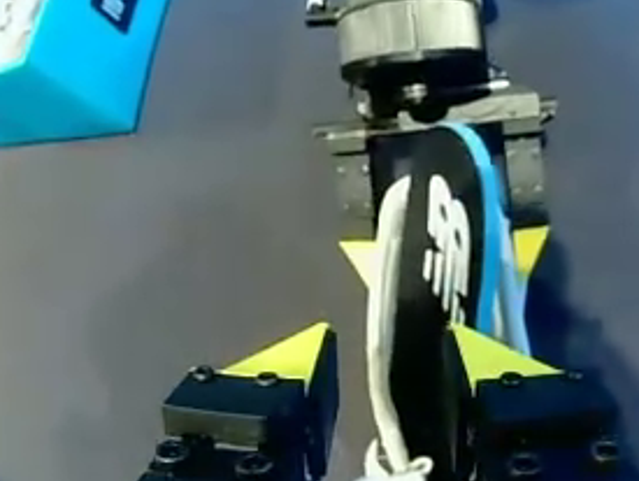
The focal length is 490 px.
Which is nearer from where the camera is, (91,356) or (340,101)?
(340,101)

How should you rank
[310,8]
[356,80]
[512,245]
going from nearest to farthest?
1. [356,80]
2. [512,245]
3. [310,8]

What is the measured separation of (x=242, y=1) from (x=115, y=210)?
0.735 feet

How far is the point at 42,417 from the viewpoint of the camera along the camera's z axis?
410 millimetres

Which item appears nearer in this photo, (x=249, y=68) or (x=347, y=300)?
(x=347, y=300)

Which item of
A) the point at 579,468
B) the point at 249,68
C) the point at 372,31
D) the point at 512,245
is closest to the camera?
the point at 579,468

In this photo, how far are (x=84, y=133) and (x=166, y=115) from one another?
0.09 meters

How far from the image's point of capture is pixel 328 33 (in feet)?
1.23

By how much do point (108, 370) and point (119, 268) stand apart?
0.296 feet

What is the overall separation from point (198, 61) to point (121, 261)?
0.19 metres

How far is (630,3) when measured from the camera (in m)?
0.29

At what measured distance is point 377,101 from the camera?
254 mm

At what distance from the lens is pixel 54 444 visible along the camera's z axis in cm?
40.1

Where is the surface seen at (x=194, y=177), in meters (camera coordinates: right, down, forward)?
(-0.103, -0.048, 0.392)

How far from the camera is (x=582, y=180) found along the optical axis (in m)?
0.29

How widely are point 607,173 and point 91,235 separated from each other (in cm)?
42.4

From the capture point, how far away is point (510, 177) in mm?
243

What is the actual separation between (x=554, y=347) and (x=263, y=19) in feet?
1.15

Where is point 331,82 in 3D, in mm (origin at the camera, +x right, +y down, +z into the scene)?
(8, -121, 365)

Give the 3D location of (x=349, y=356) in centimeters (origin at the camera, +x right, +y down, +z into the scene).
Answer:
(1.8, 7.9, 32.5)

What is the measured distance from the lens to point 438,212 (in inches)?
7.87

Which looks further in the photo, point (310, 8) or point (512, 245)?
point (310, 8)

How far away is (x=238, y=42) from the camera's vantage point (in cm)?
40.4
